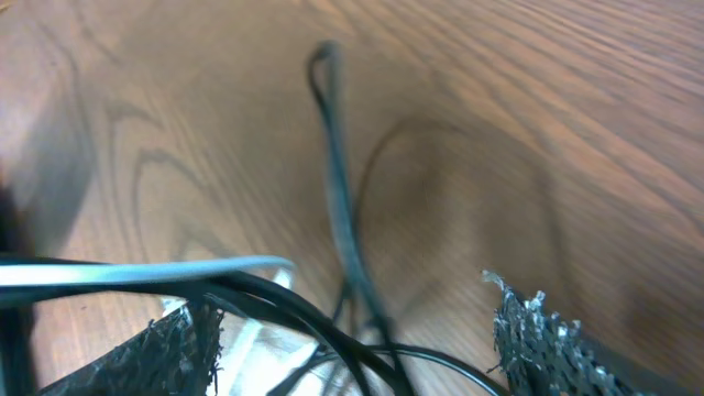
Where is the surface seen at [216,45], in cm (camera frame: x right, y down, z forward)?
(-13.9, -15.8, 37.2)

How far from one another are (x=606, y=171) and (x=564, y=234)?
0.044 meters

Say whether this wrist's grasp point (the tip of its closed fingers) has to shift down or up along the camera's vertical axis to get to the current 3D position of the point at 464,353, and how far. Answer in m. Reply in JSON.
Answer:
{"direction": "down", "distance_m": 0.049}

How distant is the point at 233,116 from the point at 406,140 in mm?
164

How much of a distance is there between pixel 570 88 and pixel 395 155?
11.7 cm

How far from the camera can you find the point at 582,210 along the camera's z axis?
19.4 centimetres

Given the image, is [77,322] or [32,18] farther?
[32,18]

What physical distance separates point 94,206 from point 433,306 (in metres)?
0.330

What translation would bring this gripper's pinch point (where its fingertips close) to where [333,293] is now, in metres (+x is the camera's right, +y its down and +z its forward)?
(-0.009, 0.026, 0.131)

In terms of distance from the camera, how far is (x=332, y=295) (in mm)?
225

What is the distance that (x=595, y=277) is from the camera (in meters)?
0.181

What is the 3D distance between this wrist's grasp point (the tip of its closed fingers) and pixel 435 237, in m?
0.133

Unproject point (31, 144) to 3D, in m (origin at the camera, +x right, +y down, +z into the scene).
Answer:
(-0.385, -0.062, 0.429)

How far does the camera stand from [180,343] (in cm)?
7.5

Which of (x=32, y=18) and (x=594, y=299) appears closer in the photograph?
(x=594, y=299)

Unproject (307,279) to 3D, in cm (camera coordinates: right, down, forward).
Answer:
(-2.7, 5.5, 23.5)

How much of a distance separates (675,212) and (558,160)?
60 mm

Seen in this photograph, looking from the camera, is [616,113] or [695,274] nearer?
[695,274]

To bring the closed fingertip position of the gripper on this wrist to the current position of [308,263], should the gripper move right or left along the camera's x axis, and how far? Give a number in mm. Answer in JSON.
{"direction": "left", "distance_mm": 27}

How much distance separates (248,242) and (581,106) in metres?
0.239

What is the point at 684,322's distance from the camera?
16.2 centimetres

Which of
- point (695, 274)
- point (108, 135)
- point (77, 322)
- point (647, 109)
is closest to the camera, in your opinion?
point (695, 274)

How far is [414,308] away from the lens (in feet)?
0.673

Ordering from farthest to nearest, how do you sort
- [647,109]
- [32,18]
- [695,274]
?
1. [32,18]
2. [647,109]
3. [695,274]

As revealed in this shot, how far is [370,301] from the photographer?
0.707 feet

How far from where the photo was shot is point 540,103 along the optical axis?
0.226 m

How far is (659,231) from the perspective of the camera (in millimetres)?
179
